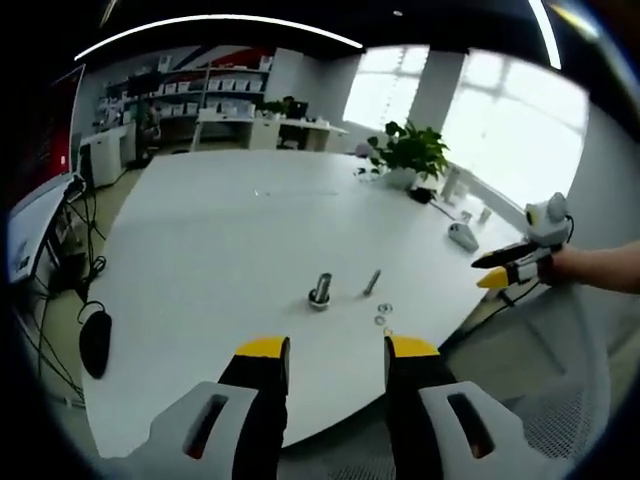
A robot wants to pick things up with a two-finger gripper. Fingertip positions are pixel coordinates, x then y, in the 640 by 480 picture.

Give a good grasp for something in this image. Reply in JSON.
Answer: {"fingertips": [[308, 288], [334, 293]]}

